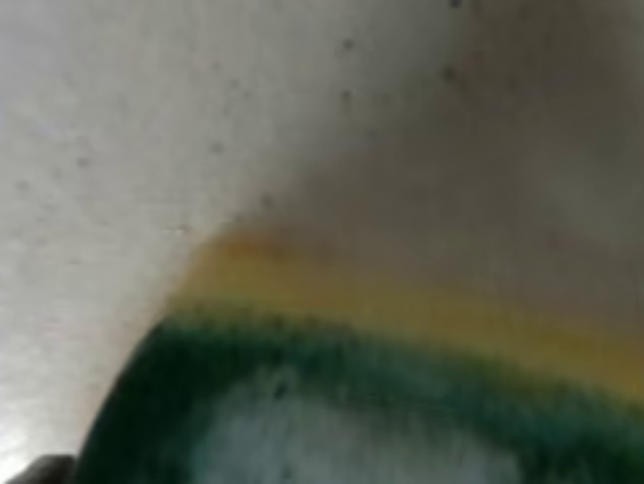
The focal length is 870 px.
Going straight from the surface at (615, 28) to the surface at (303, 373) covers 4.9 cm.
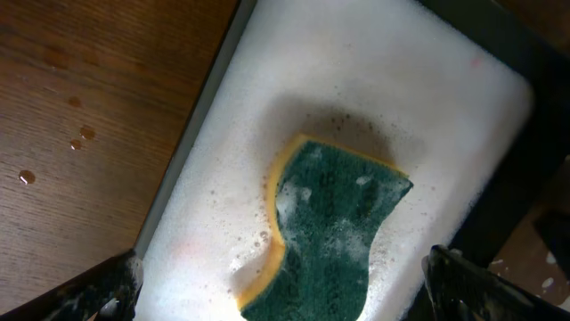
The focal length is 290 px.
Going straight from the surface at (448, 28) to the surface at (443, 163) covers 7.9 cm.
